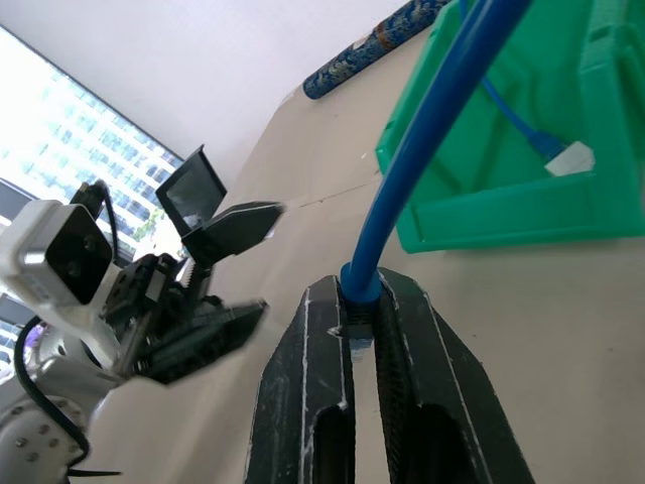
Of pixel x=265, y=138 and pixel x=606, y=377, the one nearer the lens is pixel x=606, y=377.
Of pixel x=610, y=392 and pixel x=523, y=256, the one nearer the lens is pixel x=610, y=392.
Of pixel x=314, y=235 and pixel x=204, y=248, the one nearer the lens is pixel x=204, y=248.
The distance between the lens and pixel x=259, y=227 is 9 inches.
